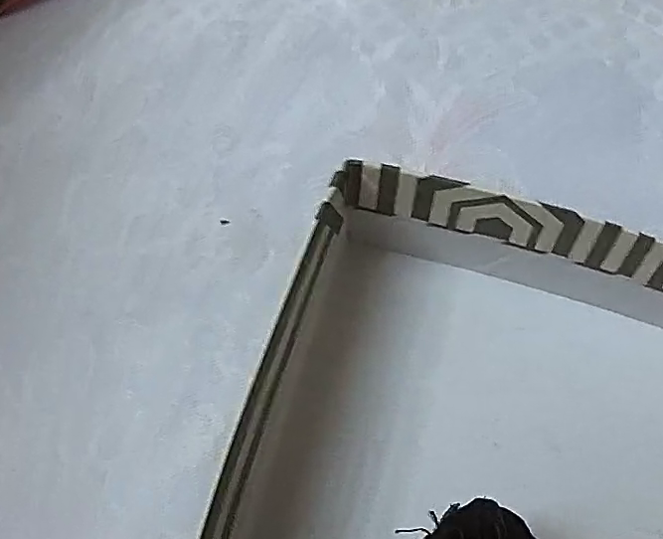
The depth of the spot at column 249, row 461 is 12.8 cm.
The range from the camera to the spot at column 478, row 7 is 20.3 cm.
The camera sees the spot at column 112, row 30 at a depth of 22.4 cm.
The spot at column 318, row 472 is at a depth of 14.9 cm.
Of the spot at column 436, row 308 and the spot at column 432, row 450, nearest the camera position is the spot at column 432, row 450.
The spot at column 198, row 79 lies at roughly 20.8 cm from the camera.
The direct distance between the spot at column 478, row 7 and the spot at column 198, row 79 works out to 10.0 cm.
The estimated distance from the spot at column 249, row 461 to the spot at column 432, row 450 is 5.1 cm.
